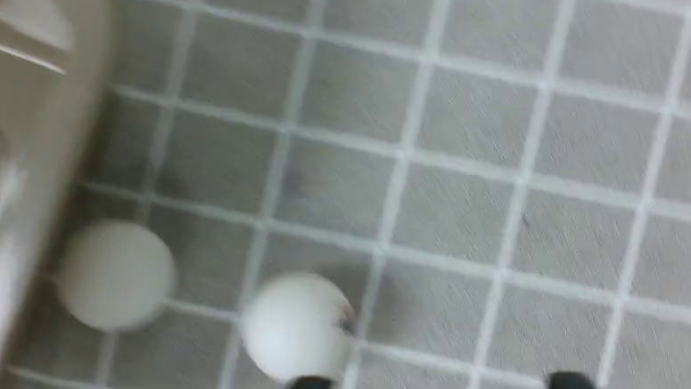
Can you tell if pixel (612, 260) is more than 20 centimeters away from the camera? -> Yes.
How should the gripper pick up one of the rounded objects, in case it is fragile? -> Gently, gripping its opposite sides
Is the spot near (61, 157) located more distant from the camera compared to pixel (297, 122)? -> No.
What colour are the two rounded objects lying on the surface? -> White
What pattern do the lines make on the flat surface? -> A grid of squares
What's the spatial distance between pixel (553, 303) and pixel (612, 260)? -> Around 2.8 centimeters.
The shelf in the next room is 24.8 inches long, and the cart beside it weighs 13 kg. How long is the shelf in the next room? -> 24.8 inches
